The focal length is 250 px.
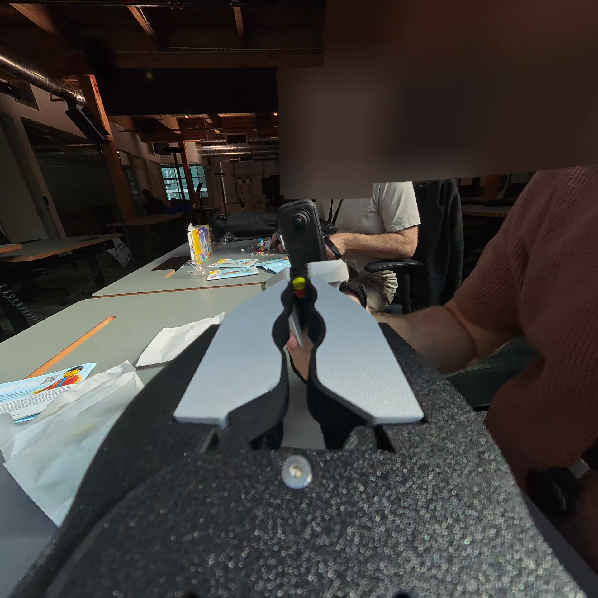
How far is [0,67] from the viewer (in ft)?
9.903

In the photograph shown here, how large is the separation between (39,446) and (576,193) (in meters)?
0.489

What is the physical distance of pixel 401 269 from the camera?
102.0 centimetres

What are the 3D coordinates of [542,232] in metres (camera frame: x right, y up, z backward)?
(0.241, 0.066, -0.248)

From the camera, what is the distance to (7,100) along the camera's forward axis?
3938mm

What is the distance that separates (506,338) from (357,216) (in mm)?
816

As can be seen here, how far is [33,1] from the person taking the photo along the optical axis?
259.2cm

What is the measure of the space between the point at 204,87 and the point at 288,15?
1627 mm

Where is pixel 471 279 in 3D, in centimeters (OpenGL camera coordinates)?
(24.4, 2.8, -35.6)

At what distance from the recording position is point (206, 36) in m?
3.852

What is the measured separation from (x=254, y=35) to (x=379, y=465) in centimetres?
571.8

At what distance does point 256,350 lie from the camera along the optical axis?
0.083 m

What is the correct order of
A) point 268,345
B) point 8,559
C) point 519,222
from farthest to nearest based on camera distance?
point 519,222
point 8,559
point 268,345

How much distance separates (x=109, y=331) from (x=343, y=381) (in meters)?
0.622

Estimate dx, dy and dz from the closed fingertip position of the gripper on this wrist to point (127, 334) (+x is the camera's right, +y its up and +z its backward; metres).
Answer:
(-0.352, -0.082, -0.371)

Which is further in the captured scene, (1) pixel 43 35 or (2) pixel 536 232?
(1) pixel 43 35

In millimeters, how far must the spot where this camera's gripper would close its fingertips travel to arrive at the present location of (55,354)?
557

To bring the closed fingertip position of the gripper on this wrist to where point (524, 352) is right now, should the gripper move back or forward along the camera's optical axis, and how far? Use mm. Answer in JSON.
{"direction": "forward", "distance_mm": 388}

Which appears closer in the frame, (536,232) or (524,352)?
(536,232)

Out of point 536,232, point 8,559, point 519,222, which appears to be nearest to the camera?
point 8,559

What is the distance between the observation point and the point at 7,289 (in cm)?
163.1

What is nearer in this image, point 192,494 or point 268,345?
point 192,494

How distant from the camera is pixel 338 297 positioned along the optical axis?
11.0 cm

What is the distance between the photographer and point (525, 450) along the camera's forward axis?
0.814ft

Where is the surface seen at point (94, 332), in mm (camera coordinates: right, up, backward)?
(-436, -72, -534)

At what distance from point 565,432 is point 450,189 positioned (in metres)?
1.086

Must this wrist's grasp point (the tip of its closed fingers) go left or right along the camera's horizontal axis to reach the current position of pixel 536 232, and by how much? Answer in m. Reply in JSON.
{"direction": "right", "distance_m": 0.244}
